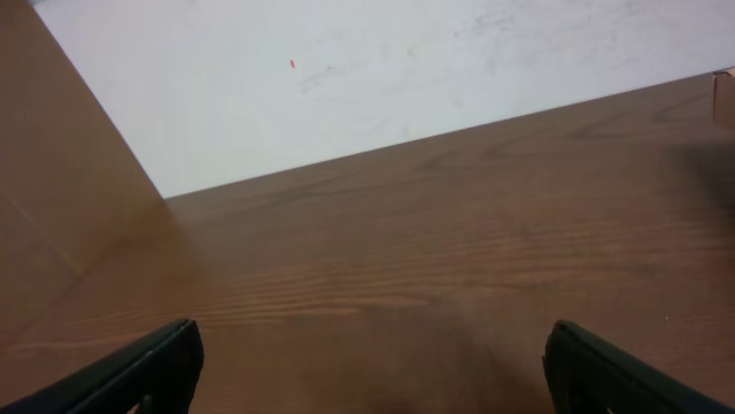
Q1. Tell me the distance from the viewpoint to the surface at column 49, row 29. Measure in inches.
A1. I'd estimate 22.6 in.

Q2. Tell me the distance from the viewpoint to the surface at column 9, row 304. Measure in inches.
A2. I'd estimate 18.5 in.

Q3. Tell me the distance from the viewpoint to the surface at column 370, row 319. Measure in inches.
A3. I'd estimate 12.9 in.

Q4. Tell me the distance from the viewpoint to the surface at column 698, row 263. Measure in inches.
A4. I'd estimate 10.9 in.

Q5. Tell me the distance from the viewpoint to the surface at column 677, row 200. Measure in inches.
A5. I'd estimate 13.3 in.

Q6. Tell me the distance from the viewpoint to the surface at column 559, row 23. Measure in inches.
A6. I'd estimate 20.0 in.

